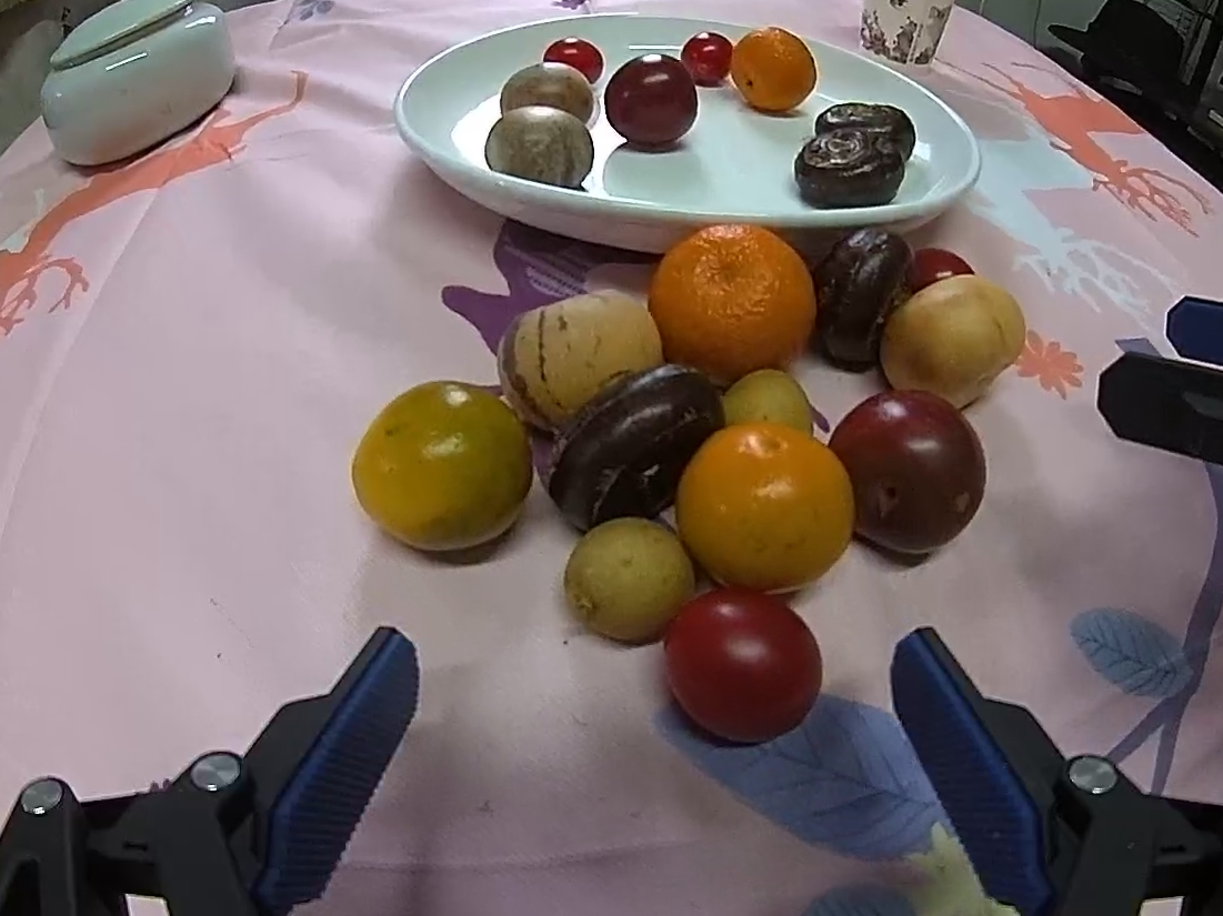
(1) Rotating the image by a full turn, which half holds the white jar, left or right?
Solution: Left
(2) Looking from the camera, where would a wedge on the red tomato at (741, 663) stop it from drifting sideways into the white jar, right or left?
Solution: Left
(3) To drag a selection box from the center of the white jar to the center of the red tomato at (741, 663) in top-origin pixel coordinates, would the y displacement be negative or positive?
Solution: Positive
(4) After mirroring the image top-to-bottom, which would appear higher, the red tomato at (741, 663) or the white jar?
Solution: The red tomato
